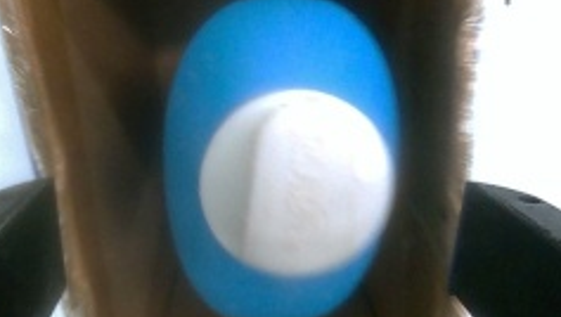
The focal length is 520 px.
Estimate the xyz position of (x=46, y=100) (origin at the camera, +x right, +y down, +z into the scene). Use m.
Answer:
(-0.053, -0.013, 0.111)

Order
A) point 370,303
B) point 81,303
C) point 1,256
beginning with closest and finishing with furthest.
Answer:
point 1,256 → point 81,303 → point 370,303

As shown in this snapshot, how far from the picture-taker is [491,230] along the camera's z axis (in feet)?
0.308

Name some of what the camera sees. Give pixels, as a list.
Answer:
- blue bottle (278,159)

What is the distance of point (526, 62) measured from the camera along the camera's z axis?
0.926ft

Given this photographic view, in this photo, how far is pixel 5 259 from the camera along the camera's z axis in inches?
2.89

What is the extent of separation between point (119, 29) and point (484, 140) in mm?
198

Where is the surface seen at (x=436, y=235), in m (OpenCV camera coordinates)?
(0.036, 0.018, 0.126)

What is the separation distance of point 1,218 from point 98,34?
9.8 cm

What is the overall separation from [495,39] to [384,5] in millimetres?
142

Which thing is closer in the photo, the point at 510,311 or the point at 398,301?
the point at 510,311

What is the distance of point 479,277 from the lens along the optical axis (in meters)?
0.097

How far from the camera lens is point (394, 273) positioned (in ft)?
0.535

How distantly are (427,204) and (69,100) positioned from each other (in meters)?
0.095

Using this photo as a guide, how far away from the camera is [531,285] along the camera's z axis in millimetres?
85

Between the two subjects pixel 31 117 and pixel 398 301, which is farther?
pixel 398 301

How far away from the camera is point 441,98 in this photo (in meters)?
0.125

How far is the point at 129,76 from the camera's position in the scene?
19.8 cm
